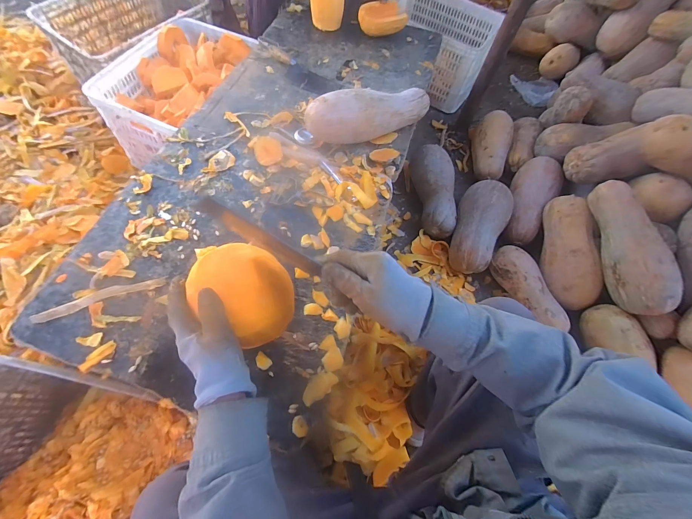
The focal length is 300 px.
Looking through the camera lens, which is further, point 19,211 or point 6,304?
point 19,211

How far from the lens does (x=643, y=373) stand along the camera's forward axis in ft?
0.965

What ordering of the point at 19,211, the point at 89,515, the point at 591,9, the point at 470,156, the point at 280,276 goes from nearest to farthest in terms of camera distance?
1. the point at 280,276
2. the point at 89,515
3. the point at 19,211
4. the point at 470,156
5. the point at 591,9

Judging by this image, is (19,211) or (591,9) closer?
(19,211)

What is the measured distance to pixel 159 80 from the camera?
0.945 metres

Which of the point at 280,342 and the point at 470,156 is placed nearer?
the point at 280,342

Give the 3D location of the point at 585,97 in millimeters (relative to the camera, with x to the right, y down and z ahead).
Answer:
(836, -567, 1055)

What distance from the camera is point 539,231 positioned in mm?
1042

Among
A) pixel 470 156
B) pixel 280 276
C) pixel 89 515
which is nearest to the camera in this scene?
pixel 280 276

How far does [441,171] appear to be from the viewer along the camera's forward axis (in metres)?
1.090

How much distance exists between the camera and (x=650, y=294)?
778 mm

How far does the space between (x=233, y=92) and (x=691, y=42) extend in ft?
5.442

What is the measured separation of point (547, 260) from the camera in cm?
97.9

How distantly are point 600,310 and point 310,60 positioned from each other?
1182 mm

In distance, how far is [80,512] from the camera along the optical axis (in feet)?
1.649

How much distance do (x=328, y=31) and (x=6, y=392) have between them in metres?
1.373

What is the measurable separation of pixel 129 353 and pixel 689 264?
1.398m

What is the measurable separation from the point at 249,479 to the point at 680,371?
1052 mm

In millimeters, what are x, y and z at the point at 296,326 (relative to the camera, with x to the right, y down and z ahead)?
(-99, 136, 610)

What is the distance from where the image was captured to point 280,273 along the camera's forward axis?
419 mm

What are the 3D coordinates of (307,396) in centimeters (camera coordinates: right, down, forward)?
(-7.2, 25.5, 56.4)

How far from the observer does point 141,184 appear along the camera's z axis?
2.375ft

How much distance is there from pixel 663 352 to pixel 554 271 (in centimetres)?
32.2
